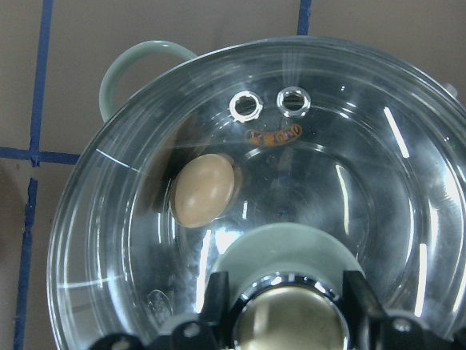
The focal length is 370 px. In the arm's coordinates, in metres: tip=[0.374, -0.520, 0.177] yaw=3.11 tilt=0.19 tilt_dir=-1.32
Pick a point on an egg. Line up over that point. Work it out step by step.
Egg: at (205, 183)
Where the gripper would land: (284, 291)
Error right in the image: about -0.055 m
Error up in the image: about 0.047 m
Image right, in the arm's axes = (cos(yaw), sin(yaw)) = (cos(3.11), sin(3.11)) = (-1.000, 0.032)
Image up, in the arm's axes = (-sin(yaw), cos(yaw)) = (-0.032, -1.000)
Move = error right * image right + error up * image up = -0.055 * (-1.000, 0.032) + 0.047 * (-0.032, -1.000) = (0.053, -0.049) m
Target = tip + move = (0.374, -0.520) + (0.053, -0.049) = (0.427, -0.569) m
Distance to move = sqrt(0.053^2 + (-0.049)^2) = 0.072 m
Lined up before moving (within 0.02 m)? 0.072 >= 0.02, so no
